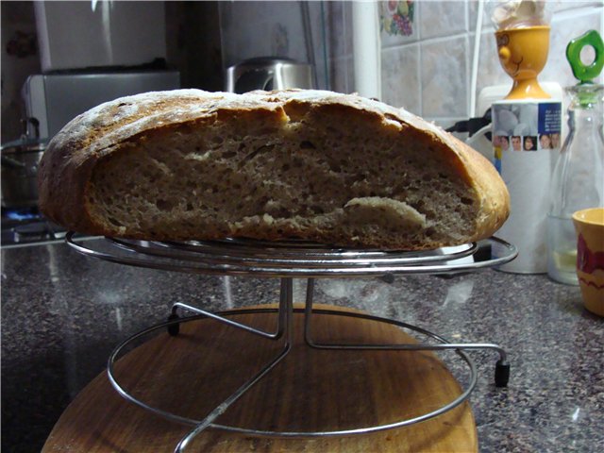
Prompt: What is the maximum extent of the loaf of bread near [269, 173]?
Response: Approximately 24.7 cm.

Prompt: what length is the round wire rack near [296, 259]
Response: Approximately 23.3 cm.

